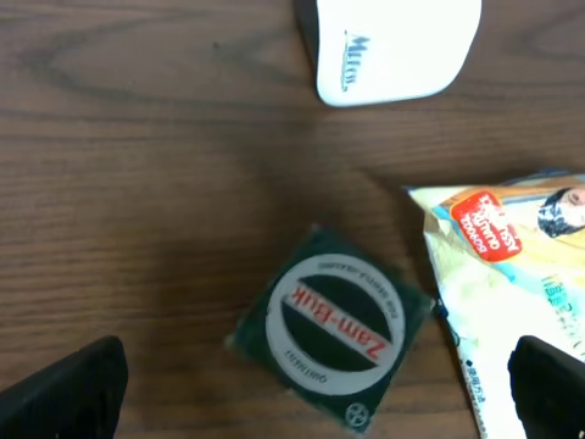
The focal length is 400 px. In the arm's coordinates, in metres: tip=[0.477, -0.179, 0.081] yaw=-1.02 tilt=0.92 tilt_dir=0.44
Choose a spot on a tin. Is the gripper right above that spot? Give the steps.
Tin: pixel (333, 329)
Going straight down, the gripper lands at: (291, 379)
Error right in the image ≈ 0.016 m
Error up in the image ≈ 0.019 m
Image right, in the arm's axes = (cos(yaw), sin(yaw)) = (cos(-1.02), sin(-1.02)) = (0.523, -0.852)
Image up, in the arm's axes = (-sin(yaw), cos(yaw)) = (0.852, 0.523)
Move = error right · image right + error up · image up = 0.016 · (0.523, -0.852) + 0.019 · (0.852, 0.523) = (0.025, -0.004) m
Goal = tip + move = (0.477, -0.179) + (0.025, -0.004) = (0.502, -0.183) m
Distance to move = √(0.025² + (-0.004)²) = 0.025 m
Lined up (within 0.02 m)? 0.025 ≥ 0.02, so no
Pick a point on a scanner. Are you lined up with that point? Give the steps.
Scanner: pixel (393, 49)
Going straight down, the gripper lands at: (291, 379)
Error right in the image ≈ 0.046 m
Error up in the image ≈ 0.159 m
Image right, in the arm's axes = (cos(yaw), sin(yaw)) = (cos(-1.02), sin(-1.02)) = (0.523, -0.852)
Image up, in the arm's axes = (-sin(yaw), cos(yaw)) = (0.852, 0.523)
Move = error right · image right + error up · image up = 0.046 · (0.523, -0.852) + 0.159 · (0.852, 0.523) = (0.160, 0.044) m
Goal = tip + move = (0.477, -0.179) + (0.160, 0.044) = (0.637, -0.135) m
Distance to move = √(0.160² + 0.044²) = 0.166 m
Lined up (within 0.02 m)? 0.166 ≥ 0.02, so no
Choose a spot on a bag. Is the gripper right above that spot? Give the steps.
Bag: pixel (581, 281)
Going straight down, the gripper lands at: (291, 379)
Error right in the image ≈ 0.108 m
Error up in the image ≈ 0.035 m
Image right, in the arm's axes = (cos(yaw), sin(yaw)) = (cos(-1.02), sin(-1.02)) = (0.523, -0.852)
Image up, in the arm's axes = (-sin(yaw), cos(yaw)) = (0.852, 0.523)
Move = error right · image right + error up · image up = 0.108 · (0.523, -0.852) + 0.035 · (0.852, 0.523) = (0.086, -0.074) m
Goal = tip + move = (0.477, -0.179) + (0.086, -0.074) = (0.563, -0.253) m
Distance to move = √(0.086² + (-0.074)²) = 0.113 m
Lined up (within 0.02 m)? 0.113 ≥ 0.02, so no
